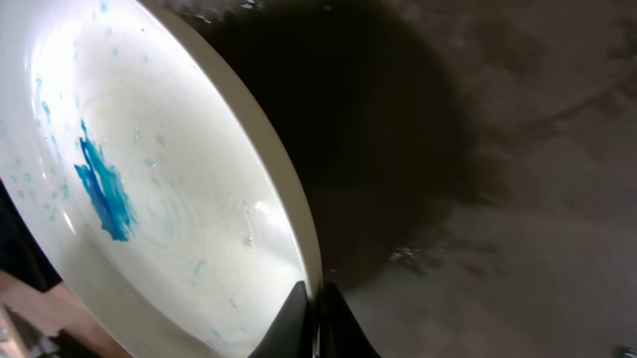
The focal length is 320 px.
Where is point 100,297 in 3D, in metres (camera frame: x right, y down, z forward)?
(-0.112, 0.062, 0.166)

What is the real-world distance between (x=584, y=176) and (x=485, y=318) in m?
0.059

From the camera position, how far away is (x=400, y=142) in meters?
0.108

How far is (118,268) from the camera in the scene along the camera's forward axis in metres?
0.163

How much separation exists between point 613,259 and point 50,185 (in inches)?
8.92

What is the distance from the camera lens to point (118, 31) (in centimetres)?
10.3

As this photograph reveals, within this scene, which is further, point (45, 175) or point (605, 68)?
point (45, 175)

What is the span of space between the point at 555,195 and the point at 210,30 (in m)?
0.138

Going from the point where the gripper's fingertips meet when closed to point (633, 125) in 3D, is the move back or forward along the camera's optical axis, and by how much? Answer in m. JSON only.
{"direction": "back", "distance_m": 0.018}

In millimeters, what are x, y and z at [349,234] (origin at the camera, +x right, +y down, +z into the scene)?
(14, 23, 132)

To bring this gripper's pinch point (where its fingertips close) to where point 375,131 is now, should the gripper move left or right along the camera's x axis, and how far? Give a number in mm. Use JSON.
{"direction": "right", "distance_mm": 21}

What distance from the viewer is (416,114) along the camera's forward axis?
103 millimetres

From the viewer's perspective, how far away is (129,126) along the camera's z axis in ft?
0.398

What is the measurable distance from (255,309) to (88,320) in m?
0.375

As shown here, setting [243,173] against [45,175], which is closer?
[243,173]

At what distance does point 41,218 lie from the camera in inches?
6.41

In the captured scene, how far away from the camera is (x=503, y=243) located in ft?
0.333

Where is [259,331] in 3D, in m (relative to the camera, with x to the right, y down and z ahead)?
(-0.023, 0.062, 0.130)

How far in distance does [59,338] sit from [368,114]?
2.009 ft

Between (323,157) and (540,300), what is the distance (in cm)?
8.6

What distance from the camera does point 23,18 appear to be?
120mm

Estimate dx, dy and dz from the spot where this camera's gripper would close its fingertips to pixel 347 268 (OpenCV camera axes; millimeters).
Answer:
(14, 4, 44)

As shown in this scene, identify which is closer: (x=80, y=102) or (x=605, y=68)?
(x=605, y=68)

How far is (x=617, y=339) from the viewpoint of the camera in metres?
0.094

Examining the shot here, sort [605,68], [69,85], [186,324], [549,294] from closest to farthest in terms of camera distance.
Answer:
[605,68] → [549,294] → [69,85] → [186,324]

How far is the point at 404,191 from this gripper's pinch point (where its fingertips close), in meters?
0.047

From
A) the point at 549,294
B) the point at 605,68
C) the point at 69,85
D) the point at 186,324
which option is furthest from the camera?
the point at 186,324
